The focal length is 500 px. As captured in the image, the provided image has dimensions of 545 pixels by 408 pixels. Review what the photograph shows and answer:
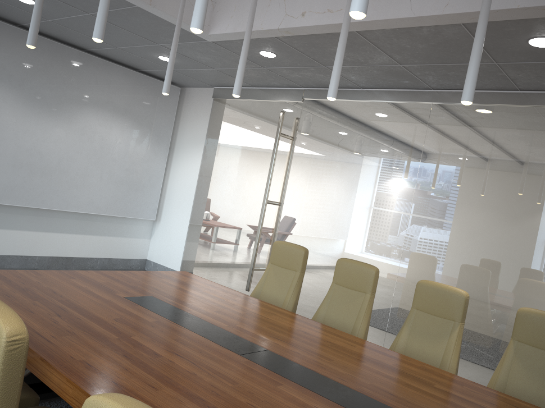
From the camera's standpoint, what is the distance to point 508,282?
211 inches

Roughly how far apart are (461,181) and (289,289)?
8.13ft

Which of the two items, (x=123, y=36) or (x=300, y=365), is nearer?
(x=300, y=365)

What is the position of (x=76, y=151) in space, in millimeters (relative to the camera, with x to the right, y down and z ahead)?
(-3074, -818, 7816)

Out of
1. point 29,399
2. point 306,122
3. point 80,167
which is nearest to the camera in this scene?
point 29,399

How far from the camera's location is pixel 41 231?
7811 millimetres

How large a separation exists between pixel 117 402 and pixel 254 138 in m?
7.15

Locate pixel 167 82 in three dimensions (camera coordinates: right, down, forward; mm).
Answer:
(-1035, -1200, 4927)

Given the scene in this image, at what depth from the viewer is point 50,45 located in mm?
7266

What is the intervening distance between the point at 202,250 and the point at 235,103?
2537 millimetres

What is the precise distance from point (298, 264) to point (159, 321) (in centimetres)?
197

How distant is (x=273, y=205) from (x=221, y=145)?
1602 millimetres

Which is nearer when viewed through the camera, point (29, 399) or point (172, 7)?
point (29, 399)

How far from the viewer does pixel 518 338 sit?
364 centimetres

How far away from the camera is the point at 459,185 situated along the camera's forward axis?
19.0 feet

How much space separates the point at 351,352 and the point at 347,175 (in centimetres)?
368

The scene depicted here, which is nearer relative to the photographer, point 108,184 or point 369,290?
point 369,290

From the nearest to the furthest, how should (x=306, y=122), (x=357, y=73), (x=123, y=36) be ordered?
1. (x=357, y=73)
2. (x=123, y=36)
3. (x=306, y=122)

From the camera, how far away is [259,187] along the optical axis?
25.5 ft

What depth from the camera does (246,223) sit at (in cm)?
787

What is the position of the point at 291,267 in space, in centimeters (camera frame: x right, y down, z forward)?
(19, 64, 501)

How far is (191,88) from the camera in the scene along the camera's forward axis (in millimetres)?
9155

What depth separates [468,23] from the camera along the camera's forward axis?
13.0ft
